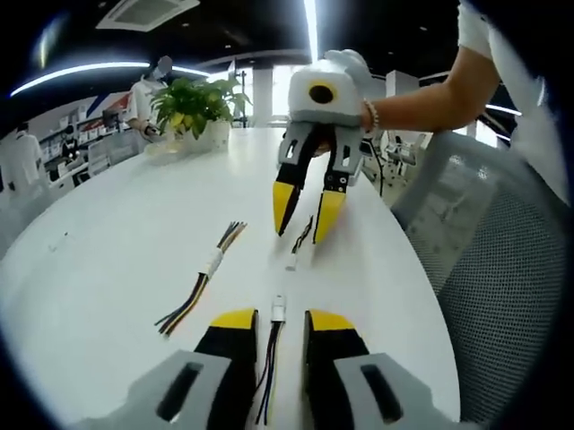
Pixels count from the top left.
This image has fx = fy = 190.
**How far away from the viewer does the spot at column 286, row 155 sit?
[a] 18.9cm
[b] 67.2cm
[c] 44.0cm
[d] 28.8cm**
a

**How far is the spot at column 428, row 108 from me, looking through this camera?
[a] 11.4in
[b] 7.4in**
b

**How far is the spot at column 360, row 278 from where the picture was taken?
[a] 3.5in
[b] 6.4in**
b

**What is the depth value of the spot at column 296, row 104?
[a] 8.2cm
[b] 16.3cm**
b

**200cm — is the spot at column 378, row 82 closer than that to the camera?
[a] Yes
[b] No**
b

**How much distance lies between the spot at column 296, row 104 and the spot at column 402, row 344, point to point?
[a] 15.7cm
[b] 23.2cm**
b

